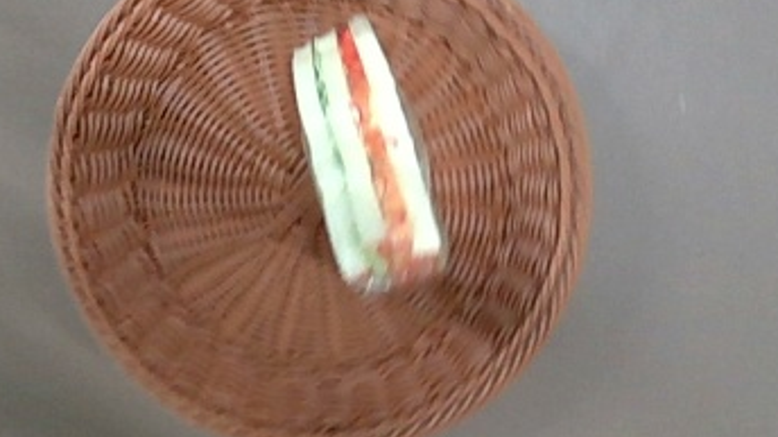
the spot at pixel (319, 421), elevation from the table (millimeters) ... 41
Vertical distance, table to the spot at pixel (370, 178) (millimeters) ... 104
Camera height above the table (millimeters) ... 517
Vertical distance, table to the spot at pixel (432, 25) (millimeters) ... 16
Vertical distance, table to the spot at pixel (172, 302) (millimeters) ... 18
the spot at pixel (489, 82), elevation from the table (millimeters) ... 19
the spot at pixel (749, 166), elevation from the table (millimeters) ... 0
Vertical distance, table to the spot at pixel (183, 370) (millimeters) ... 41
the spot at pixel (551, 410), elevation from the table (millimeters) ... 0
